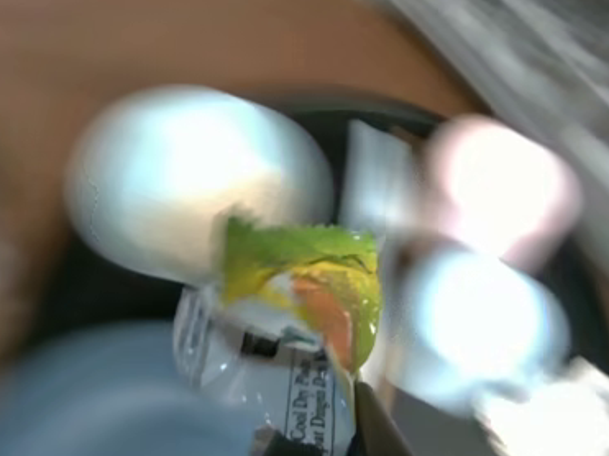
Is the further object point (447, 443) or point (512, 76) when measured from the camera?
point (512, 76)

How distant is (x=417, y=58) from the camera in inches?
15.86

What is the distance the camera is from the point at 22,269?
338 mm

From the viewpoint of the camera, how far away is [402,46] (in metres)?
0.407

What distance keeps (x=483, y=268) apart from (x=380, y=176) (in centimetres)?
12.6

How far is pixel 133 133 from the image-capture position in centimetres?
36.9

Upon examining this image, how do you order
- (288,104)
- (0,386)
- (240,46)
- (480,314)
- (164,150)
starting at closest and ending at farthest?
1. (480,314)
2. (0,386)
3. (164,150)
4. (288,104)
5. (240,46)

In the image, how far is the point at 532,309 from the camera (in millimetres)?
244

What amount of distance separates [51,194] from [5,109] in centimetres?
7.8

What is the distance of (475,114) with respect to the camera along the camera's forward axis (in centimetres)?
38.3

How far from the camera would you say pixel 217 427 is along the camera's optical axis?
29.9 centimetres

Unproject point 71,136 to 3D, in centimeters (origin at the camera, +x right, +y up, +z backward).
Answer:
(-15.9, 6.2, -37.4)

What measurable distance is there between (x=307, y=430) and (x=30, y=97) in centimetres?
38.5

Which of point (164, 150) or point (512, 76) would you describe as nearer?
point (512, 76)

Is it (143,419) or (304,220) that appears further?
(304,220)

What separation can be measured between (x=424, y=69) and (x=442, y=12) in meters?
0.060

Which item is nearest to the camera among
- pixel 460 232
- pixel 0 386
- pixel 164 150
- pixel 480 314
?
pixel 480 314

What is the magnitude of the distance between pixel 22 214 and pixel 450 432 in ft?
0.976

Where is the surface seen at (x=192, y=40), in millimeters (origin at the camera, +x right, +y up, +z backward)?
(-84, 142, -406)

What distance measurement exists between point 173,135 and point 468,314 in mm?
218

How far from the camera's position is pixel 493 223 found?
0.897 feet

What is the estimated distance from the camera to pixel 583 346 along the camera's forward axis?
12.45 inches

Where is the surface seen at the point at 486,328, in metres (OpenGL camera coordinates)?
(0.084, -0.047, -0.242)
